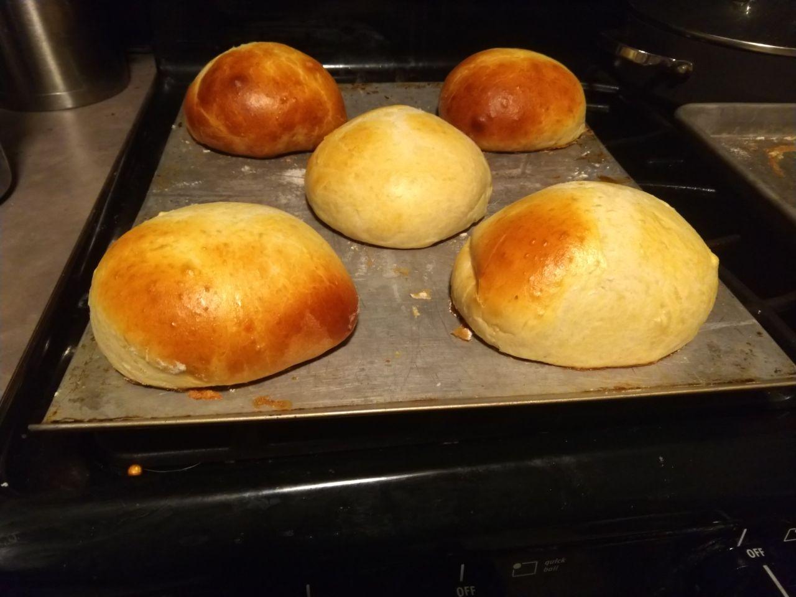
From the camera's viewpoint, the farther of pixel (484,89) and the baked bun at (219,295) is pixel (484,89).
Pixel (510,388) has a depth from the camera of 16.2 inches.
The straight-line distance between pixel (484,89) and the baked bun at (219,295) is 10.2 inches.
